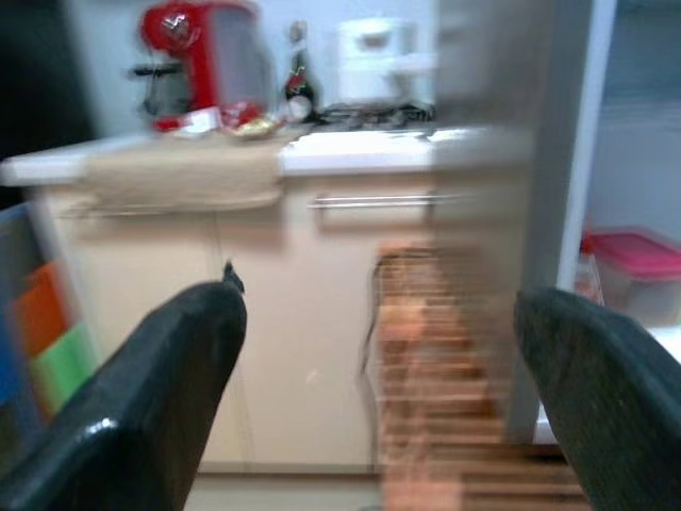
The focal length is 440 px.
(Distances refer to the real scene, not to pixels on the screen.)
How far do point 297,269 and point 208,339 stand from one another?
0.669m

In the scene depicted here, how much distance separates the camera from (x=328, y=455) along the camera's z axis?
902 mm

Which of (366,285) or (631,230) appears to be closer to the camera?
(631,230)

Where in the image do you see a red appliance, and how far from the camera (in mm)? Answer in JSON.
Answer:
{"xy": [197, 53], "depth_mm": 906}

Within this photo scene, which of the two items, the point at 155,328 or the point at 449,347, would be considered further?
the point at 449,347

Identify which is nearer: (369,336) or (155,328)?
(155,328)

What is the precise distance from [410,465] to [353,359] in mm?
490

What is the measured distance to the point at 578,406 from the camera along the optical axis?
0.252ft

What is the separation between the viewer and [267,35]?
3.399 ft

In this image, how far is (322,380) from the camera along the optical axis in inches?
32.73

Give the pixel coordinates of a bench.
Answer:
(351, 144)

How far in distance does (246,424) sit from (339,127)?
0.623 metres

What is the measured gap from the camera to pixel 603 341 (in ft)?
0.230

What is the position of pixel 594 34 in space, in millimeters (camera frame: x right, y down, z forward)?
(132, -117, 224)

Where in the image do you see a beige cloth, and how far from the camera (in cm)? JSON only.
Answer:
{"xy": [181, 175], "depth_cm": 67.7}

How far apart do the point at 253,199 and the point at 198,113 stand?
1.252 ft

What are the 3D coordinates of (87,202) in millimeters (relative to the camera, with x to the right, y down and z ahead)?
(-436, -91, 723)

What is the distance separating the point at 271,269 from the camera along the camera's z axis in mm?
749

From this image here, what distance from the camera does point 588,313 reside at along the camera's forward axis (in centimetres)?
7.7

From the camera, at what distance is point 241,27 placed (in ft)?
3.153
